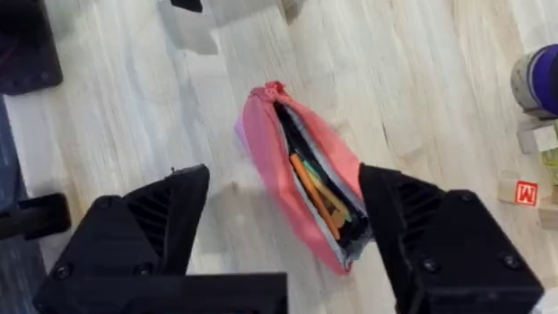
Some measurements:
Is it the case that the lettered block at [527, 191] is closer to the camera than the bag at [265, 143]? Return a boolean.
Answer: False
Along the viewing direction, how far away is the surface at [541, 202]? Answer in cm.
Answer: 45.1
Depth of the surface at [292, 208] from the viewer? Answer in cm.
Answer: 34.3
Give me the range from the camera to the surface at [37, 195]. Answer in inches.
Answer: 15.7
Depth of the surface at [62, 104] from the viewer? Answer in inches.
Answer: 15.9
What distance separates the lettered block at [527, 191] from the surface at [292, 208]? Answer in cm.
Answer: 31.3
